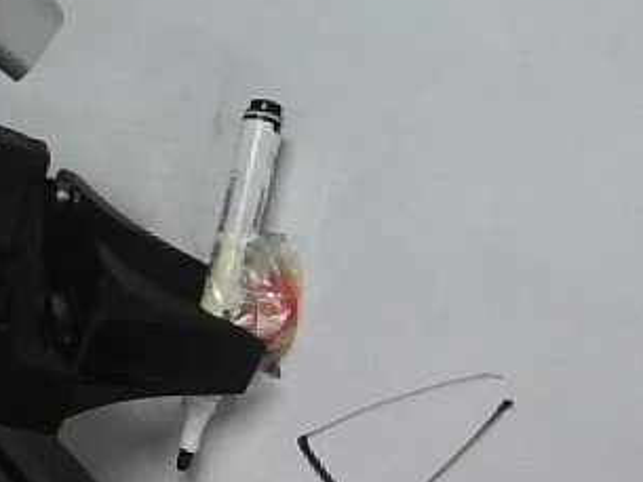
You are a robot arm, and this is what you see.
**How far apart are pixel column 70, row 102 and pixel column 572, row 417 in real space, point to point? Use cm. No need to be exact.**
About 28 cm, straight-line.

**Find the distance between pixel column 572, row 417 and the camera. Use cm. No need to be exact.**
Around 31 cm.

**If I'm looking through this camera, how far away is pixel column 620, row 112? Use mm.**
It's roughly 340 mm from the lens.

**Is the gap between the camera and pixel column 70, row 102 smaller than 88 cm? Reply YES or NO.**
YES.

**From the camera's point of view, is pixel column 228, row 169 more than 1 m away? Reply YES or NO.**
NO.

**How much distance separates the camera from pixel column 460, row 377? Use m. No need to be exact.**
Around 0.34 m.

